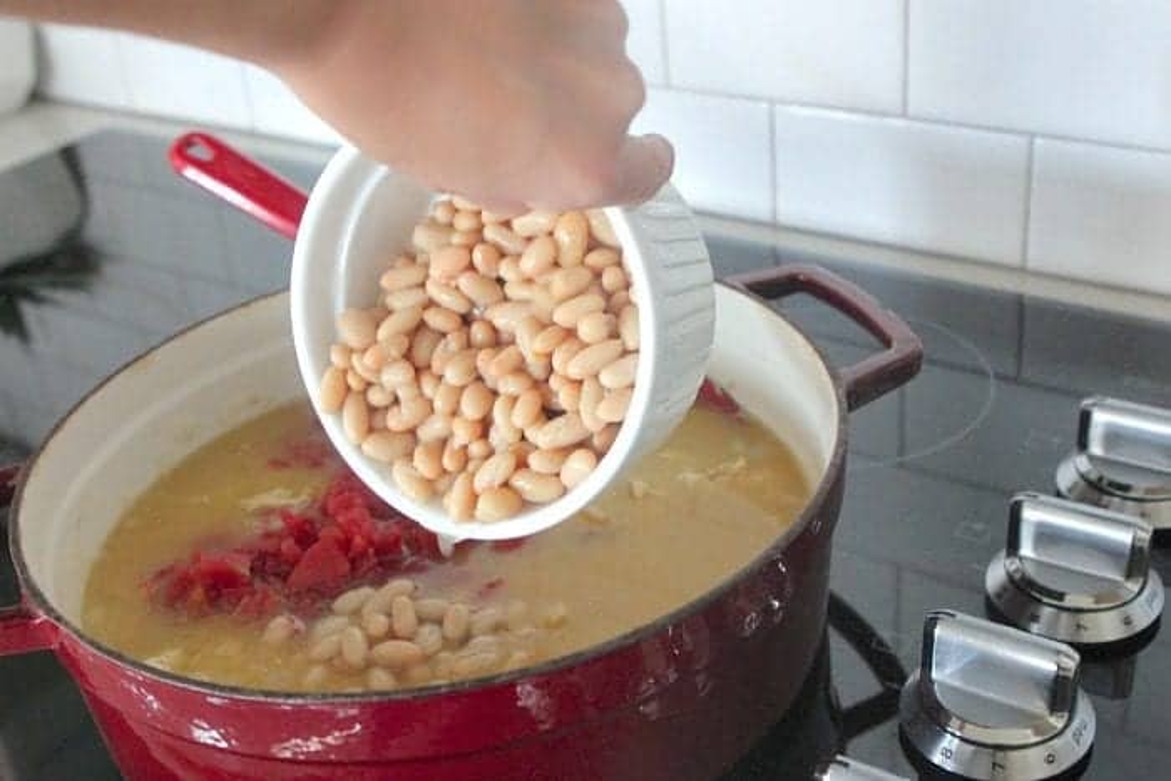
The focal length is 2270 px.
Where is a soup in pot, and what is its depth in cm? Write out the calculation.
Location: (390, 586)
Edges: (84, 601), (792, 520)
Span in the image = √((792 − 84)² + (601 − 520)²) = 713 px
Actual span ≈ 22.4 cm
Depth = focal length × actual span / span in the image = 2270 × 22.4 / 713 = 71.3 cm
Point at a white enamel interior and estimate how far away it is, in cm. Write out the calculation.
Location: (268, 373)
Edges: (34, 467), (817, 360)
Span in the image = √((817 − 34)² + (467 − 360)²) = 790 px
Actual span ≈ 26.0 cm
Depth = focal length × actual span / span in the image = 2270 × 26.0 / 790 = 74.7 cm
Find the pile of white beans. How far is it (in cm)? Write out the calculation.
Location: (490, 358)
Edges: (393, 475), (608, 224)
Span in the image = √((608 − 393)² + (475 − 224)²) = 330 px
Actual span ≈ 10.1 cm
Depth = focal length × actual span / span in the image = 2270 × 10.1 / 330 = 69.5 cm
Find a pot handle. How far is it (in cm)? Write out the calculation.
Location: (860, 313)
Edges: (775, 268), (912, 377)
Span in the image = √((912 − 775)² + (377 − 268)²) = 175 px
Actual span ≈ 5.6 cm
Depth = focal length × actual span / span in the image = 2270 × 5.6 / 175 = 72.6 cm
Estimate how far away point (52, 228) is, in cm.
101.8
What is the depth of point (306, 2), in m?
0.520
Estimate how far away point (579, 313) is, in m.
0.672
